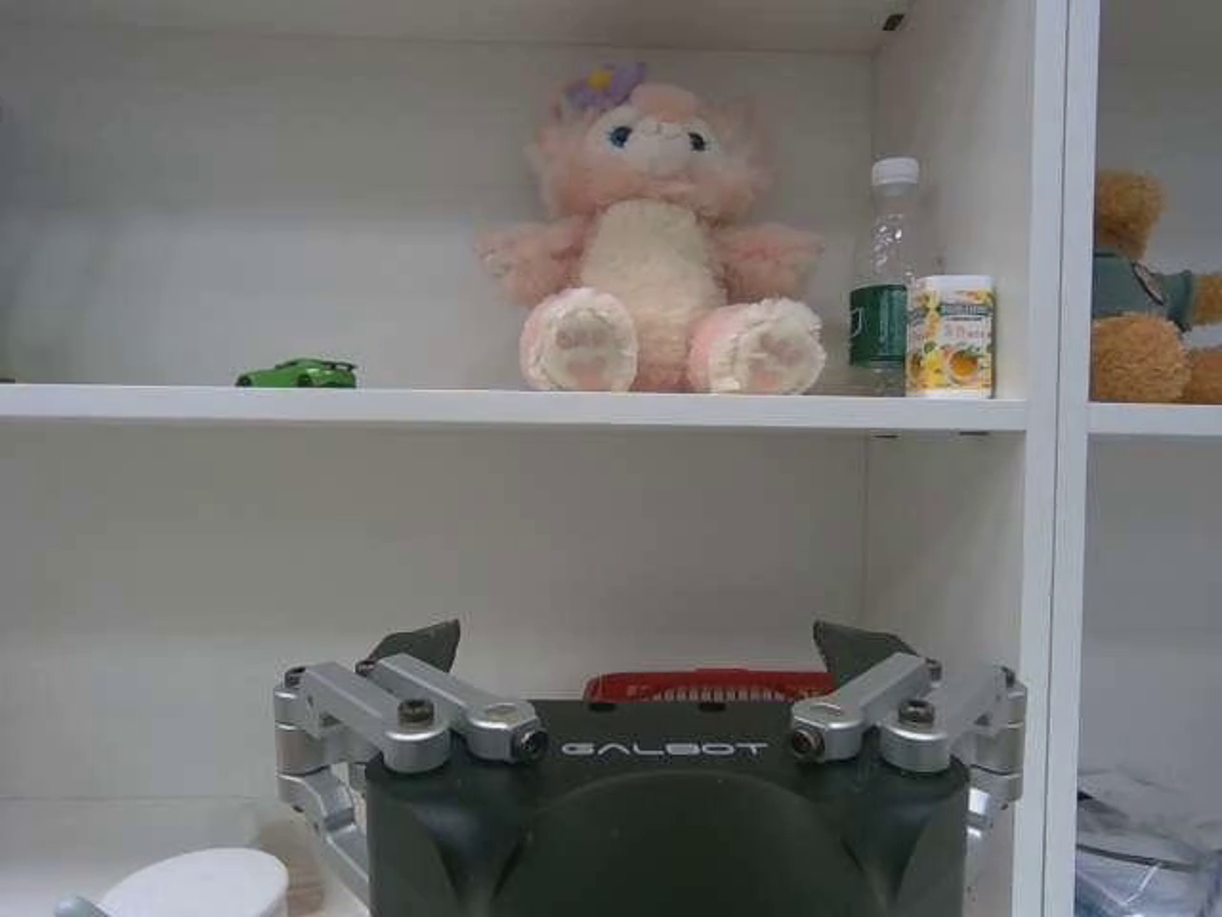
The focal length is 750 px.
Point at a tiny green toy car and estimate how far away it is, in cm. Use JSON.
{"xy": [296, 373], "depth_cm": 47.9}
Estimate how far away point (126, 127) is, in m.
0.640
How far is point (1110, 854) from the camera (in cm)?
47.6
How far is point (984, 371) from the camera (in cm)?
46.5
